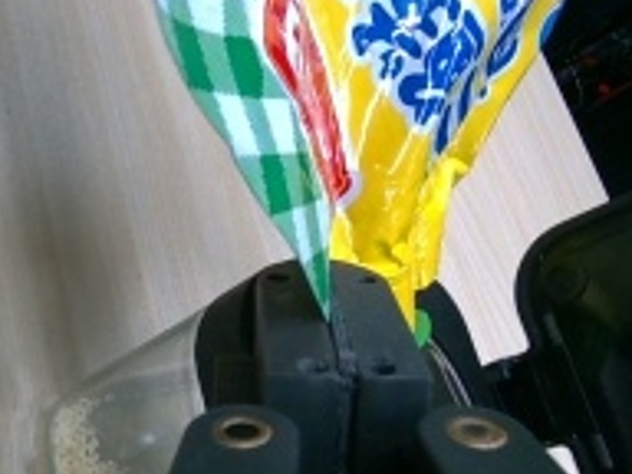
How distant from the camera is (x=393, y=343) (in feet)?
0.284

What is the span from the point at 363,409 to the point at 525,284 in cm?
11.1

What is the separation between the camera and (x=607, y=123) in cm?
199.7

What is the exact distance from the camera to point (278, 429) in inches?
2.80

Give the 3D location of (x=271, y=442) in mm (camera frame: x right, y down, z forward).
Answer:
(-4, 20, 69)

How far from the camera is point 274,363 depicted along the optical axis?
0.263 feet

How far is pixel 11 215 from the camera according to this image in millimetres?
192

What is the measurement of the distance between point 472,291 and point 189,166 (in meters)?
0.168

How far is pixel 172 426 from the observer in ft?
0.440

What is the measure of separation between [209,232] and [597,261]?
0.415 feet

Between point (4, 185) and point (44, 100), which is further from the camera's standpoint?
point (44, 100)

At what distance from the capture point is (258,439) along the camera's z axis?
7.0 cm

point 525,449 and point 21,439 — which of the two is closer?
point 525,449

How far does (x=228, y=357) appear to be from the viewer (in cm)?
9.4

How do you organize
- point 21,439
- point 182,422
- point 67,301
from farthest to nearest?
point 67,301
point 21,439
point 182,422

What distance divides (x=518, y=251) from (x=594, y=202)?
0.537 ft

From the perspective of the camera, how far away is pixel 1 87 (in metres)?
0.209

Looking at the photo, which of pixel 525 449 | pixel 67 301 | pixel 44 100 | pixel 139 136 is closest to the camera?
pixel 525 449

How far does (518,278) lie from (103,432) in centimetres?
10.5

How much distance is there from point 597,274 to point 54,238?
0.466ft

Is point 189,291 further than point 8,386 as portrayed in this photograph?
Yes

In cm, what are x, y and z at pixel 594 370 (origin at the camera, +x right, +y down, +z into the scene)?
(6.3, 3.1, 16.8)

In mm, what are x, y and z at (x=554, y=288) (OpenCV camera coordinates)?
(56, 12, 175)
